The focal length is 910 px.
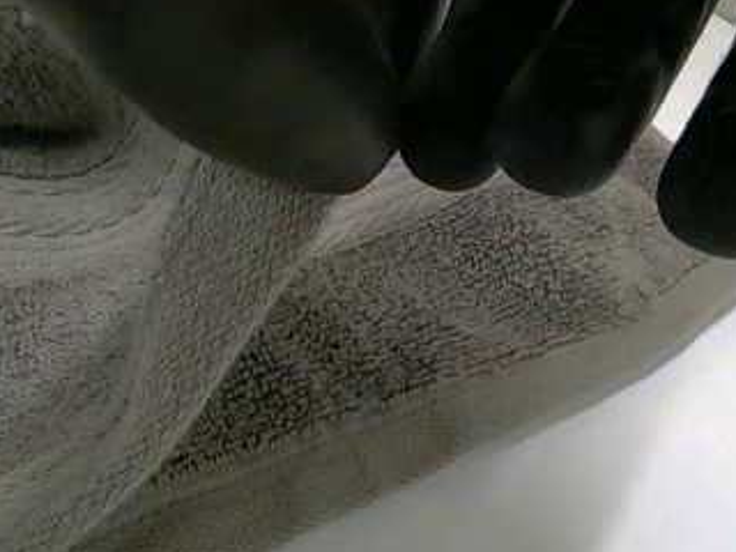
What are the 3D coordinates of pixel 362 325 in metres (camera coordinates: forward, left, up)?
(0.214, 0.001, -0.012)

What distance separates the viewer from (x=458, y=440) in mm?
202

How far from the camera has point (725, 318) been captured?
0.283m

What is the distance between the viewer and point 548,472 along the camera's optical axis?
20.6cm

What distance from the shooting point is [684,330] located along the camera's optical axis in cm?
26.8

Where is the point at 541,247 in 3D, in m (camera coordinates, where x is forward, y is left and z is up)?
(0.257, -0.050, 0.008)

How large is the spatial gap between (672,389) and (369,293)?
0.091m

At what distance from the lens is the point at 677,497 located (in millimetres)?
215

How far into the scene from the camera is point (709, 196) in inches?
4.01

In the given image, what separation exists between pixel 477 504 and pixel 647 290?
110 mm

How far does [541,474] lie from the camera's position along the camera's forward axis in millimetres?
205

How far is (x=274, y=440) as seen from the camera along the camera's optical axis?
182 millimetres

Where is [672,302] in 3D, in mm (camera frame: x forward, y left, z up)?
(273, -94, -8)

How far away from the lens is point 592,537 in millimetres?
197
